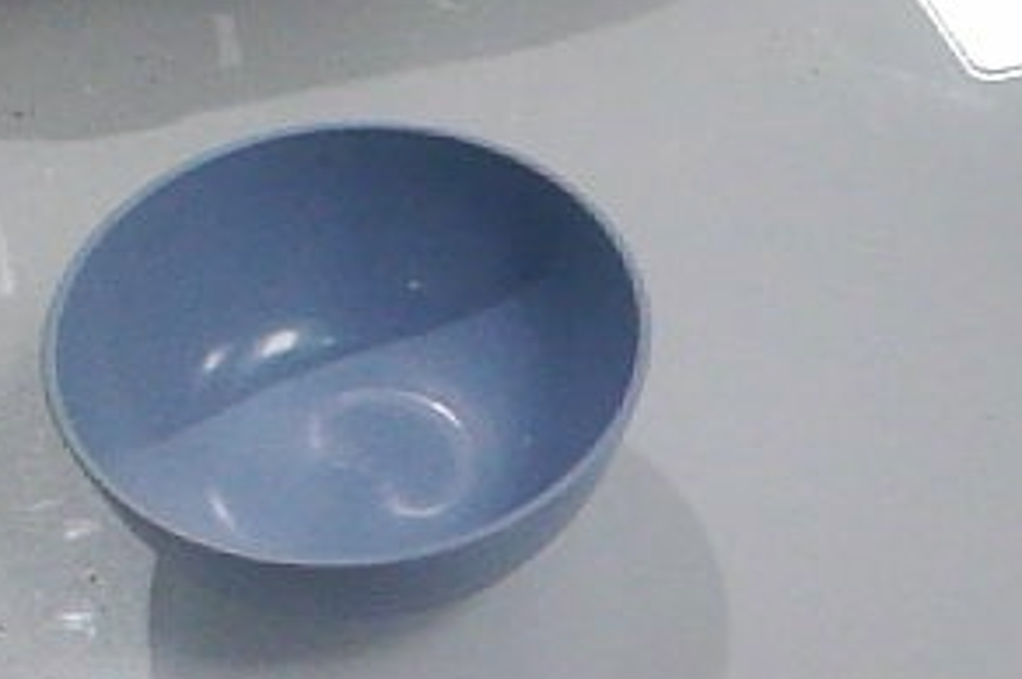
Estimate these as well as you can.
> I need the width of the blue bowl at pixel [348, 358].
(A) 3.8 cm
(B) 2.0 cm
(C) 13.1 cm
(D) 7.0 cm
C
